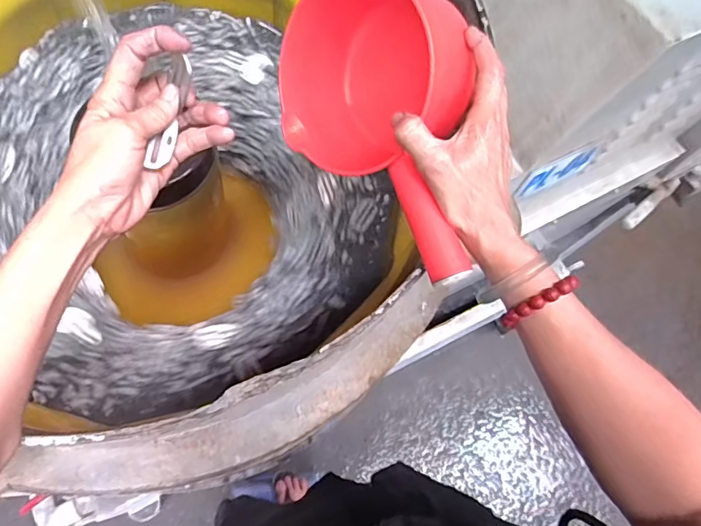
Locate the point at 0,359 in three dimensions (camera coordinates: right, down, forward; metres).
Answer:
(-0.202, 0.056, 0.265)

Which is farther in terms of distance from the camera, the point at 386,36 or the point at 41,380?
the point at 41,380

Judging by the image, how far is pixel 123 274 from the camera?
0.771 metres

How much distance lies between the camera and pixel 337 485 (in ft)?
1.831

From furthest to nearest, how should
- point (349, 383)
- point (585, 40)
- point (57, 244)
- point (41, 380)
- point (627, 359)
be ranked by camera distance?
point (585, 40) → point (41, 380) → point (349, 383) → point (627, 359) → point (57, 244)

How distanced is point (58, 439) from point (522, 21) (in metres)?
0.653

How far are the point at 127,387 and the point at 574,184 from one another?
78.6 centimetres

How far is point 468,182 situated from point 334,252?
333 millimetres

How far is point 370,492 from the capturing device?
495mm

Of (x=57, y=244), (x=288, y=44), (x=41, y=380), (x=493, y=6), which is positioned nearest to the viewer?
(x=57, y=244)

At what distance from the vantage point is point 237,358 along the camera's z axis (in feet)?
1.922

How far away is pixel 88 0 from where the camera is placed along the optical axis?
65.2 centimetres

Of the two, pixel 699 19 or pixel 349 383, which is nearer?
pixel 349 383

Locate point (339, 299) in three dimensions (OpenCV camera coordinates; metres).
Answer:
(-0.017, 0.045, 0.619)

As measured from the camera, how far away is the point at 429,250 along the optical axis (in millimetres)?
367

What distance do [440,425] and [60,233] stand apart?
1511mm

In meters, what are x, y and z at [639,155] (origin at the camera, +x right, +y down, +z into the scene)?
(0.493, -0.188, 0.954)

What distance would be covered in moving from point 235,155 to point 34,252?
626 millimetres

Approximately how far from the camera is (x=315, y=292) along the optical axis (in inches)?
24.67

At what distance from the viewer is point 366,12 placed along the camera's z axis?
443 millimetres

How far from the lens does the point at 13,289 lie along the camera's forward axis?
0.904 feet

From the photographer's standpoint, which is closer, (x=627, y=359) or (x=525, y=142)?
(x=627, y=359)

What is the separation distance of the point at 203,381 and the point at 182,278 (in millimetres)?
254
